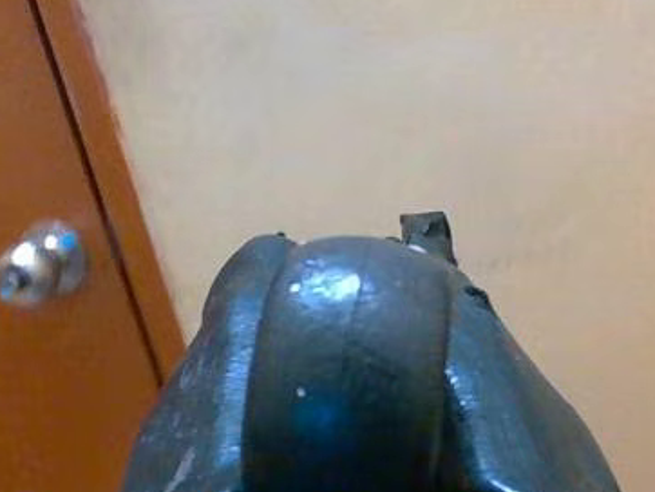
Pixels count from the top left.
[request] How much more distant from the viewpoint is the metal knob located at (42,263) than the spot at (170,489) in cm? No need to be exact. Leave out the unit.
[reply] 51
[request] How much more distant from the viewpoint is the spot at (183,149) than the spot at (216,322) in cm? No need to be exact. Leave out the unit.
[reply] 46
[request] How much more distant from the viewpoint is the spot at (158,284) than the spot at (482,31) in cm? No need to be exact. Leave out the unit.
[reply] 13
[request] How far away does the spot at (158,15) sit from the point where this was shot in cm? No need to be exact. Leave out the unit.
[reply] 51
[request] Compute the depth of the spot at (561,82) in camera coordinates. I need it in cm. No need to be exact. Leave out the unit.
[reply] 48
